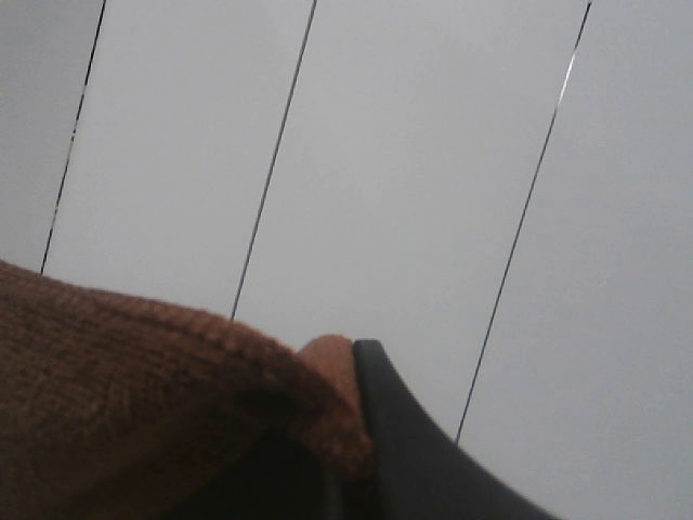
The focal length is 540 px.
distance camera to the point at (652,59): 68.9cm
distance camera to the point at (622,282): 72.0cm
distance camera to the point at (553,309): 74.2cm
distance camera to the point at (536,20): 72.2cm
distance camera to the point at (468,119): 74.7cm
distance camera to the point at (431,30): 75.0cm
